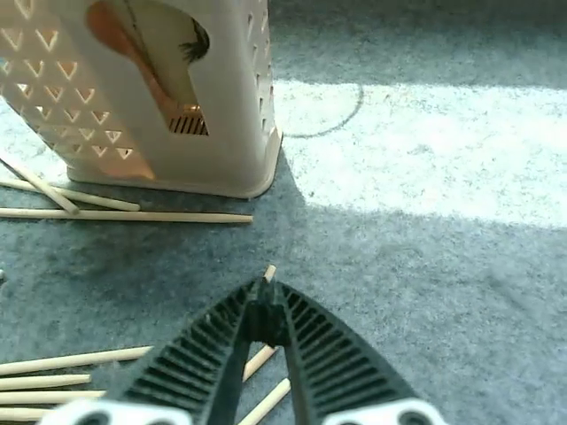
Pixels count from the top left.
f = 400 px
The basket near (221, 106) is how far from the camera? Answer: 19.1 cm
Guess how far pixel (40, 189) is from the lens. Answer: 25.6 cm
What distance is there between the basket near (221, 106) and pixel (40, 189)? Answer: 14.8 cm
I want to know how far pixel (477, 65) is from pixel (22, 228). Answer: 34.6 cm
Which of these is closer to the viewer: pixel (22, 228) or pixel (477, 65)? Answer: Pixel (22, 228)
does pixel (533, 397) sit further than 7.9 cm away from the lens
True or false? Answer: True
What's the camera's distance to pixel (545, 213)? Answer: 24.9 cm
